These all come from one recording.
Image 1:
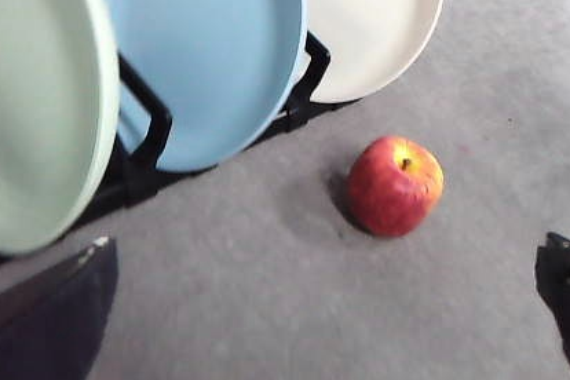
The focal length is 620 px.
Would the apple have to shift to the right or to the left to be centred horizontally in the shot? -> Left
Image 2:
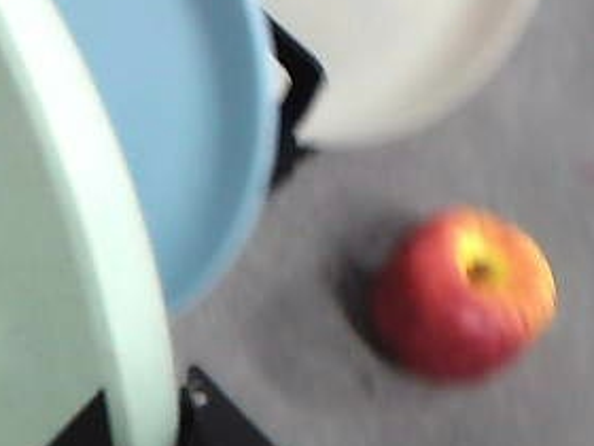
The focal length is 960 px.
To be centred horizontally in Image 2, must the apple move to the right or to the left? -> Left
